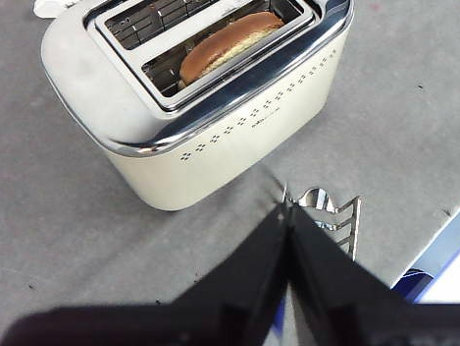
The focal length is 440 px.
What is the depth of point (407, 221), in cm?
49.3
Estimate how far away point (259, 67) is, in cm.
34.9
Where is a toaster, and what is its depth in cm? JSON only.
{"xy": [114, 51], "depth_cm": 34.3}
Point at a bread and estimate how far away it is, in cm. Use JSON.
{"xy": [251, 28], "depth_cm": 36.5}
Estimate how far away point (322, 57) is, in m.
0.39
